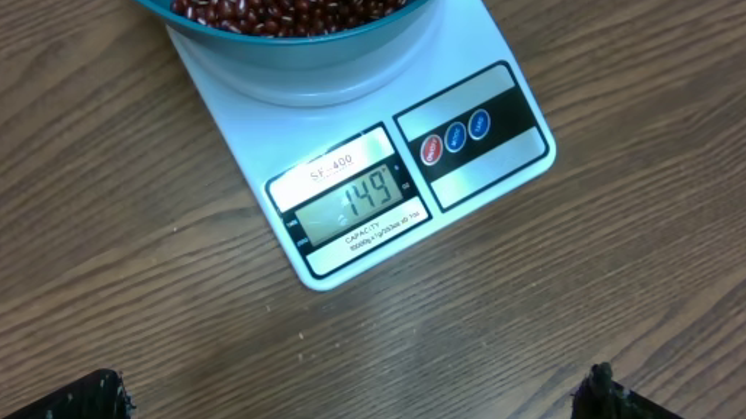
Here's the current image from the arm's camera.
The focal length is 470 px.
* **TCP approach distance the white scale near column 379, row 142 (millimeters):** 162
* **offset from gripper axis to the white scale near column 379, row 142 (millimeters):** right: 12 / up: 8
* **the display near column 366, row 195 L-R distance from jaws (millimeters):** right: 5
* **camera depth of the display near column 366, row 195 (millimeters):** 237
